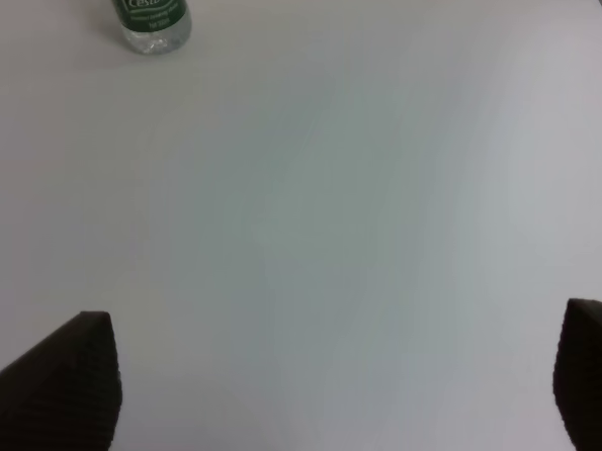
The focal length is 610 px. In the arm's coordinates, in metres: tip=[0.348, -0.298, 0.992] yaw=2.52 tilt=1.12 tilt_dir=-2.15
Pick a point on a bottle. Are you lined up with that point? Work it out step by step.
Bottle: pixel (148, 9)
Going straight down, the gripper lands: below the picture
Error right in the picture ≈ -0.131 m
Error up in the picture ≈ 0.351 m
Picture right, in the arm's axes = (cos(yaw), sin(yaw)) = (cos(2.52), sin(2.52)) = (-0.813, 0.582)
Picture up, in the arm's axes = (-sin(yaw), cos(yaw)) = (-0.582, -0.813)
Move = error right × picture right + error up × picture up = -0.131 × (-0.813, 0.582) + 0.351 × (-0.582, -0.813) = (-0.098, -0.362) m
Goal = tip + move = (0.348, -0.298) + (-0.098, -0.362) = (0.250, -0.660) m
Distance to move = √((-0.098)² + (-0.362)²) = 0.375 m
Lined up (within 0.02 m)? 0.375 ≥ 0.02, so no
